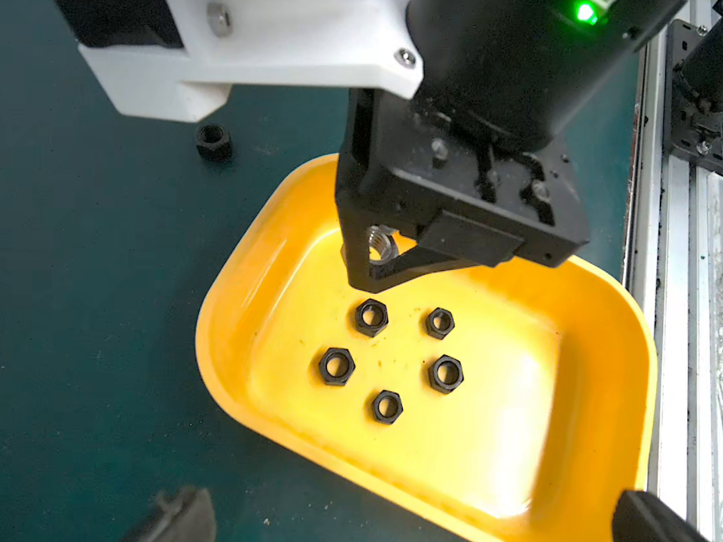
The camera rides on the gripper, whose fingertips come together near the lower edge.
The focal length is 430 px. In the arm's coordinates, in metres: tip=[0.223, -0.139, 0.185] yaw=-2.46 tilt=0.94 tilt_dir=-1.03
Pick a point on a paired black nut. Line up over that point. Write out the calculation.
Paired black nut: pixel (371, 320)
Going straight down, the gripper lands at: (356, 504)
Error right in the picture ≈ 0.004 m
Error up in the picture ≈ 0.105 m
Picture right, in the arm's axes = (cos(yaw), sin(yaw)) = (cos(-2.46), sin(-2.46)) = (-0.777, -0.630)
Picture up, in the arm's axes = (-sin(yaw), cos(yaw)) = (0.630, -0.777)
Move = error right × picture right + error up × picture up = 0.004 × (-0.777, -0.630) + 0.105 × (0.630, -0.777) = (0.063, -0.084) m
Goal = tip + move = (0.223, -0.139) + (0.063, -0.084) = (0.286, -0.223) m
Length of the move = √(0.063² + (-0.084)²) = 0.105 m
Lined up before moving (within 0.02 m)? 0.105 ≥ 0.02, so no
